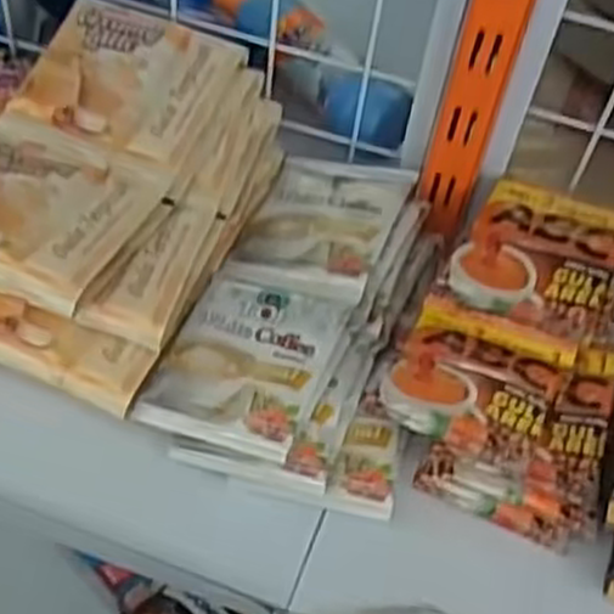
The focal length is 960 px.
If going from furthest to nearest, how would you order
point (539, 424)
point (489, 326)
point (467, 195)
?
point (467, 195)
point (489, 326)
point (539, 424)

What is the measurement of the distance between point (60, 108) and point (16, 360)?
0.154 m

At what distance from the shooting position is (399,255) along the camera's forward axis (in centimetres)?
56.9

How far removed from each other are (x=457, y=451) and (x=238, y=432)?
0.354ft

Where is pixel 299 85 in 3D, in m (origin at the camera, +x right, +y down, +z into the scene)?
(-0.006, -0.148, 0.657)

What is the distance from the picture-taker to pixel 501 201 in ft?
1.900

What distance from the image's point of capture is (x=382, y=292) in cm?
54.9

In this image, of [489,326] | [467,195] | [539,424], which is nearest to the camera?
[539,424]

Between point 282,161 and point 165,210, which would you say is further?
point 282,161

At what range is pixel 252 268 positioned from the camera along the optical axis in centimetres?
54.6

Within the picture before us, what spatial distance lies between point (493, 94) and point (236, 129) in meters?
0.149

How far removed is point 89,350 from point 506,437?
8.45 inches

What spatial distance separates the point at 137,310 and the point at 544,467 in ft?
0.723

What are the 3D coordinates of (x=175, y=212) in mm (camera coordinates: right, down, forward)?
(-74, -53, 537)

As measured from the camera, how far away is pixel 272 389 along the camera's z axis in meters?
0.483

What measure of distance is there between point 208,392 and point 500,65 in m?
0.230

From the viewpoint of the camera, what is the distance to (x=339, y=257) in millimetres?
544

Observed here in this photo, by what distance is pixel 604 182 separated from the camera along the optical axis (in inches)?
22.81

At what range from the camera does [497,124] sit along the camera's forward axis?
572mm

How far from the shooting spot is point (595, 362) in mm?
523

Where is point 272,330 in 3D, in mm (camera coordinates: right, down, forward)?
(-18, 12, 510)

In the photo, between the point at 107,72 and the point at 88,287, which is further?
the point at 107,72

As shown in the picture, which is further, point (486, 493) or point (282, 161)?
point (282, 161)
